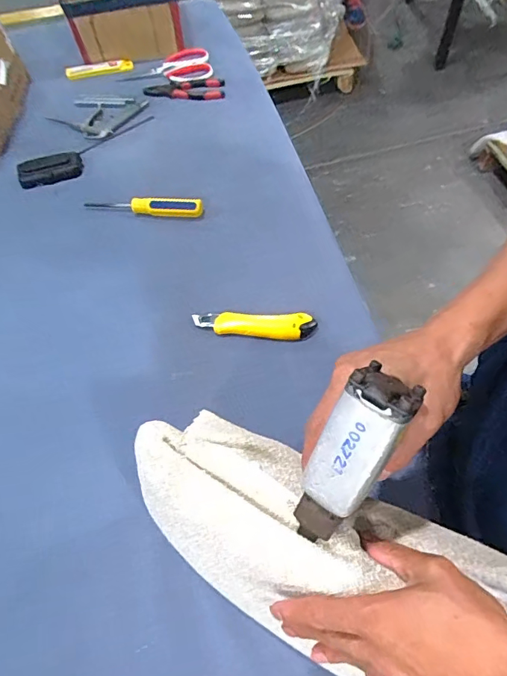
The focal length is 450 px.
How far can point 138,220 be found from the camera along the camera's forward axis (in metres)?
0.73

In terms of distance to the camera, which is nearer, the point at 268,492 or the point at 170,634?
the point at 268,492

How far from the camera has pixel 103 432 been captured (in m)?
0.56

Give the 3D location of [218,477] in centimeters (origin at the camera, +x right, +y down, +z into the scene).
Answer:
(-2.7, 10.9, 35.2)

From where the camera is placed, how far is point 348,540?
321 millimetres

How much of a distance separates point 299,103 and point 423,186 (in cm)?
64.7

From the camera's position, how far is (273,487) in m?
0.34

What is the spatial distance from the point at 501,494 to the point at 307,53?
1.90 metres

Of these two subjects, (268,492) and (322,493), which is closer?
(322,493)

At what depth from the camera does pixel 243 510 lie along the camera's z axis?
1.120 ft

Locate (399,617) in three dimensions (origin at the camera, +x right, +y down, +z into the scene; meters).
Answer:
(0.088, 0.168, 0.272)

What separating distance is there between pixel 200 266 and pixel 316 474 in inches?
19.29

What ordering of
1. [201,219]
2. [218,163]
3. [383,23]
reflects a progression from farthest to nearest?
[383,23] → [218,163] → [201,219]

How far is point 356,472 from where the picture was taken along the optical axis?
0.904 feet

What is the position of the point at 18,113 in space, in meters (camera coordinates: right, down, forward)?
(-0.440, -0.420, 0.846)

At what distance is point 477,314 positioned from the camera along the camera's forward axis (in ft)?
1.04

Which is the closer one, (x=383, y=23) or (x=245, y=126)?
(x=245, y=126)

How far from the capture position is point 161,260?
0.71m

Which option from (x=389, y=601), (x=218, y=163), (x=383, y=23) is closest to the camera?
(x=389, y=601)

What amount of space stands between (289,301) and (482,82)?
1.93m

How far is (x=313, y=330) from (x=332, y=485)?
0.35 m

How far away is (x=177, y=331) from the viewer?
2.132 feet

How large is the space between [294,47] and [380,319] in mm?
1153
